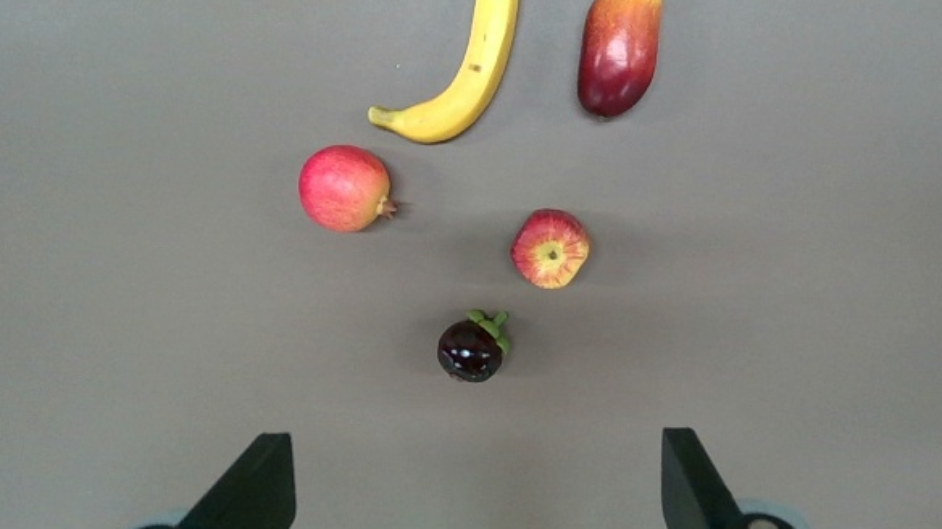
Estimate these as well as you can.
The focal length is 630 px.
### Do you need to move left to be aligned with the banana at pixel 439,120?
yes

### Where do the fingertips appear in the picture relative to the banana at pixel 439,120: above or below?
below

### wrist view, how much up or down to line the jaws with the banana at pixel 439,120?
10.6cm up

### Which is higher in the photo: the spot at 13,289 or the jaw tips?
the spot at 13,289

